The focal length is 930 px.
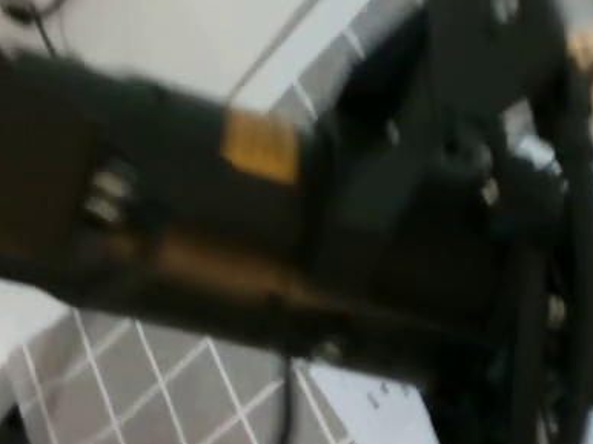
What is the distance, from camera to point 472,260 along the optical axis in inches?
8.47

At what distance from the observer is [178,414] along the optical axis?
1.634ft

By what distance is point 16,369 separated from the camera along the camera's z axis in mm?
597

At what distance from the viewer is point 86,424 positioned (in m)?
0.54

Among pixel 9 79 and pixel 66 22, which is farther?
pixel 66 22

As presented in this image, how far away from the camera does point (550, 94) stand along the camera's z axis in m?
0.18

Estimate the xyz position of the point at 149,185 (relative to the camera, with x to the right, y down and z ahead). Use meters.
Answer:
(-0.031, -0.008, 0.205)

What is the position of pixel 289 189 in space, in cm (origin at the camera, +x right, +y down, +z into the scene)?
(-0.2, -0.7, 21.2)

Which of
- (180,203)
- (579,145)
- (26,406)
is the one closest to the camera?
(579,145)

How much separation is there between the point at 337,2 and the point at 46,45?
10.25 inches

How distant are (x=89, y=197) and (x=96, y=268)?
0.02m

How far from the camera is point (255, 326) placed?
0.22m

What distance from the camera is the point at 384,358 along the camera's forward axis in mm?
228

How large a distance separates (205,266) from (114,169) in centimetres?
2.8

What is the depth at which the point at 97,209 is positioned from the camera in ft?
0.67

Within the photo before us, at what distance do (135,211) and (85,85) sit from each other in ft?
0.10

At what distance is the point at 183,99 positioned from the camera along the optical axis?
0.22 metres

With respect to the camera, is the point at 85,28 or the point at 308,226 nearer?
the point at 308,226

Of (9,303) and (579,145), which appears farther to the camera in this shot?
(9,303)

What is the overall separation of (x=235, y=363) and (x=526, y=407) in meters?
0.30

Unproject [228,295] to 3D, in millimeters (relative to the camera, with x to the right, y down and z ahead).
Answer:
(-16, 17, 215)

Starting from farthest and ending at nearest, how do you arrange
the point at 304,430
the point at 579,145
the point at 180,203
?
the point at 304,430 → the point at 180,203 → the point at 579,145
